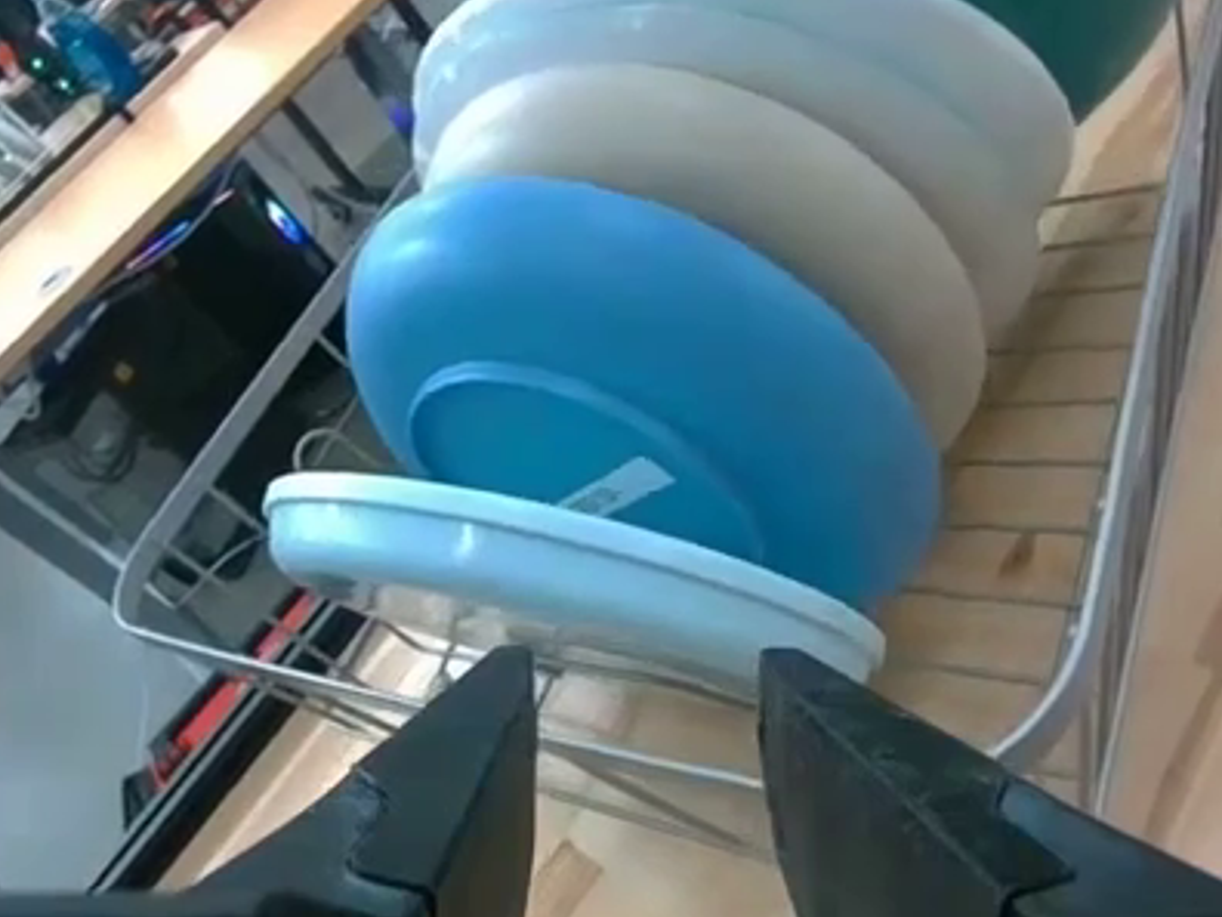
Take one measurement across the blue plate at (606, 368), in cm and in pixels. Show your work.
Real size ≈ 16.8 cm
Edge pixels: (353, 283), (938, 461)
Apparent size = √((938 - 353)² + (461 - 283)²) = 611 px
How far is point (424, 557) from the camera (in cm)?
22.8
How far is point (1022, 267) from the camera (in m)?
0.279
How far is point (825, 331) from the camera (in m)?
0.236
